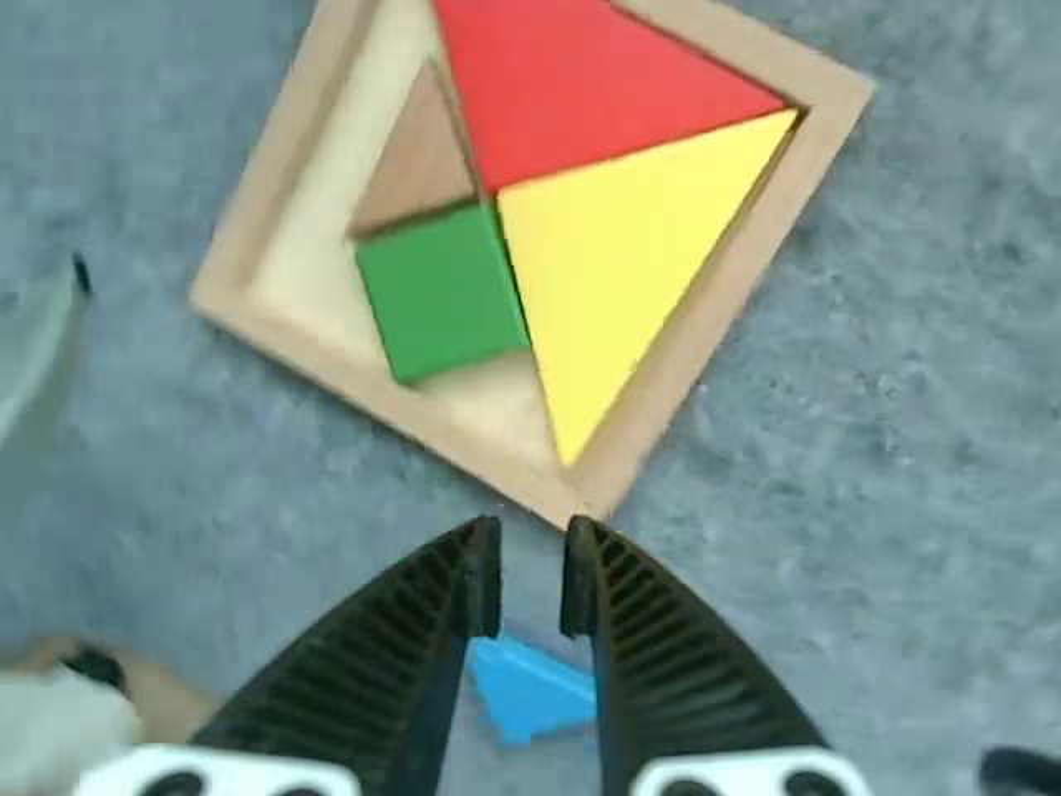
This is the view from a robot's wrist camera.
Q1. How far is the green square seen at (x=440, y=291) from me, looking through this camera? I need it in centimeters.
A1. Looks like 17.4 cm.

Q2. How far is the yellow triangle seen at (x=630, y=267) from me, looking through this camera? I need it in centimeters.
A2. Looks like 16.7 cm.

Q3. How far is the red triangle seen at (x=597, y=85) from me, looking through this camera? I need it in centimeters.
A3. Looks like 16.3 cm.

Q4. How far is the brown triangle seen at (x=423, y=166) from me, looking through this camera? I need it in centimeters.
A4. Looks like 17.3 cm.

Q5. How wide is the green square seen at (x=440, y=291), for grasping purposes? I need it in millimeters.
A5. Probably around 34 mm.

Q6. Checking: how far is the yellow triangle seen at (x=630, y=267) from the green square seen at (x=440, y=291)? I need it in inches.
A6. Looks like 1.8 in.

